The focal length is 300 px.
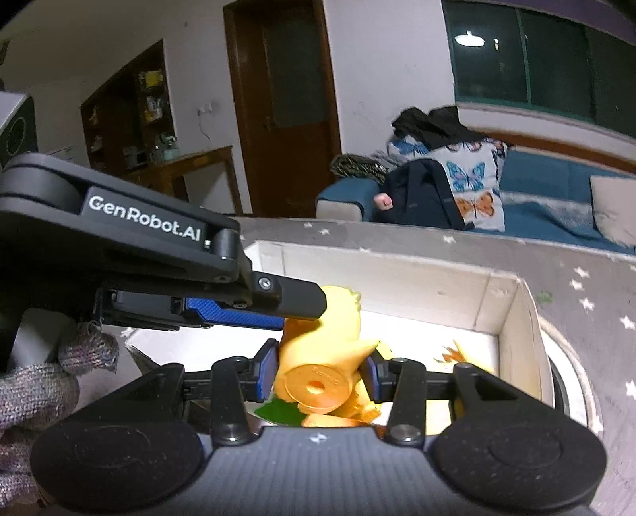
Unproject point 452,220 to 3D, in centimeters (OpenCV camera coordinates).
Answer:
(61.6, -24.8, 122.7)

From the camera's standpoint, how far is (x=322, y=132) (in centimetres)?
213.2

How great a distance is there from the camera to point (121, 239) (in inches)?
2.46

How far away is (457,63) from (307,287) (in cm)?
265.3

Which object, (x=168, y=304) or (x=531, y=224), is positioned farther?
(x=531, y=224)

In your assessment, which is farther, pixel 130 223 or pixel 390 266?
pixel 390 266

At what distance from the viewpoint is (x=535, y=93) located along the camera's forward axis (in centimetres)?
160.2

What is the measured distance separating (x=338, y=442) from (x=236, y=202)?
268.9 centimetres

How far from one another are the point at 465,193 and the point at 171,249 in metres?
1.54

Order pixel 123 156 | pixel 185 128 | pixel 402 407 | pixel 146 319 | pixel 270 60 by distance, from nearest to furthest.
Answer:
pixel 402 407, pixel 146 319, pixel 270 60, pixel 185 128, pixel 123 156

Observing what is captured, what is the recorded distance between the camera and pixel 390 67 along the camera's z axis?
1.52 metres

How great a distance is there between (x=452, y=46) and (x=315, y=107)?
1.30m

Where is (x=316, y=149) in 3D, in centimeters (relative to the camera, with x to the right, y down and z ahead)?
(-0.9, -101.0, 222.5)

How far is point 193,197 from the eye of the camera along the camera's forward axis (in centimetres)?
272.3

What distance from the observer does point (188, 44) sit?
6.175 feet

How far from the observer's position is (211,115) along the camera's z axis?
219.9 centimetres

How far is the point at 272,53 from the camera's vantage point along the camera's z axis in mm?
1940

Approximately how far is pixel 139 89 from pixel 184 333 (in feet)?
11.64

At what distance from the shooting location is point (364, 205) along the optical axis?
1230mm

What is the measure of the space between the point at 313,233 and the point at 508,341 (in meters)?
0.39

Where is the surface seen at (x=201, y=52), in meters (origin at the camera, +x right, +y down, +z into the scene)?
(-1.015, -1.956, 1.894)

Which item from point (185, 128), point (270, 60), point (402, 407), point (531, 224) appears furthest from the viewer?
point (185, 128)
